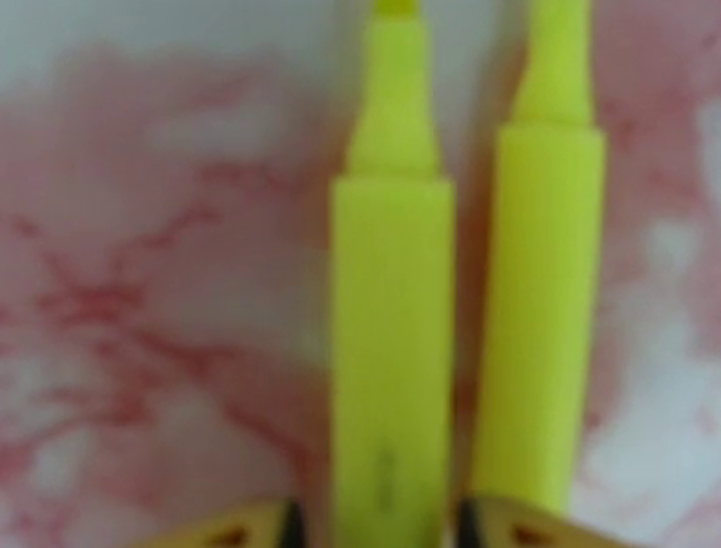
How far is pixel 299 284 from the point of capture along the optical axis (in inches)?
3.92

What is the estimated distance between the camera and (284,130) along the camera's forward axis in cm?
9.5

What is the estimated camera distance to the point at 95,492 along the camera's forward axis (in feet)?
0.317

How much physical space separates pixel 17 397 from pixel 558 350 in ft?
0.235

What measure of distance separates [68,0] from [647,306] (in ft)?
0.321

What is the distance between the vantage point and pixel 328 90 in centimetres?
9.6

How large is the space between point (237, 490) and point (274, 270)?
0.105 ft

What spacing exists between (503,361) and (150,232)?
49 mm

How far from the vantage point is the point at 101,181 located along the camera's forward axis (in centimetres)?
8.9

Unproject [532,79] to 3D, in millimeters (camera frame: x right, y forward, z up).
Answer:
(23, 96, 25)

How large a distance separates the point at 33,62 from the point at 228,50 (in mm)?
25

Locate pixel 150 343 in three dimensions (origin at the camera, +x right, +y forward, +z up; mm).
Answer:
(-27, 95, -9)

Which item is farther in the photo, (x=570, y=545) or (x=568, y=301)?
(x=568, y=301)

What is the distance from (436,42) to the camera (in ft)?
0.325

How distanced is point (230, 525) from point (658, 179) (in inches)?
3.24

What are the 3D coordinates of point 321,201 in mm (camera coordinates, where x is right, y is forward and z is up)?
(-5, 98, 9)

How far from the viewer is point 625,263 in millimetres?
115

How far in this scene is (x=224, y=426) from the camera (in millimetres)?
100

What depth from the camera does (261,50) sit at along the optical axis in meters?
0.092

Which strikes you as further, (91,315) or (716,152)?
(716,152)
